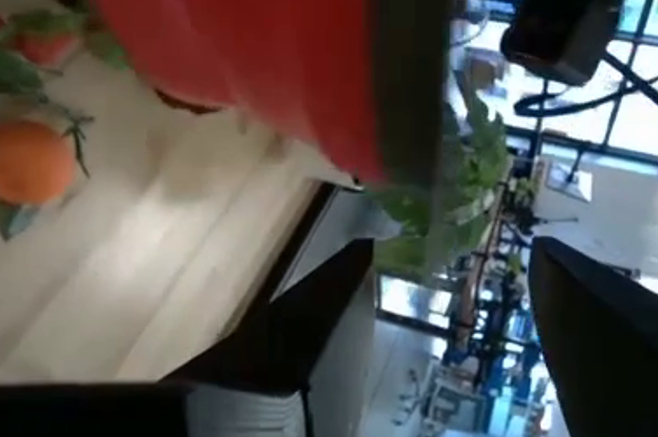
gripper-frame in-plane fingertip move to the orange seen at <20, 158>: Left by 19.4 cm; down by 3.1 cm
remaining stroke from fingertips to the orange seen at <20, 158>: 15.4 cm
